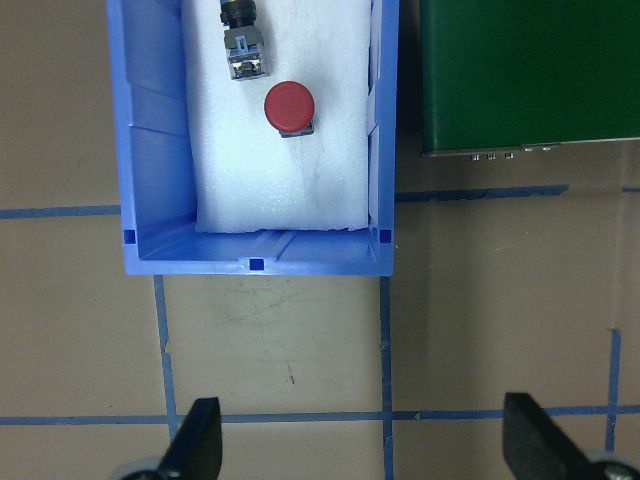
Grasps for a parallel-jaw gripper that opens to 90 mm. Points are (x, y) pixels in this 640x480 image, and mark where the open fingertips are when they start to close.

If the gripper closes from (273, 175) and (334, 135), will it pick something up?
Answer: No

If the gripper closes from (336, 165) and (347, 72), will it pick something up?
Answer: No

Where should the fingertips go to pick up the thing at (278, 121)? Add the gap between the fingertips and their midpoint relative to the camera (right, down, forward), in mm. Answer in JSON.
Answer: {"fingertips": [[265, 136], [321, 88]], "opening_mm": 61, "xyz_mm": [-24, -107, 383]}

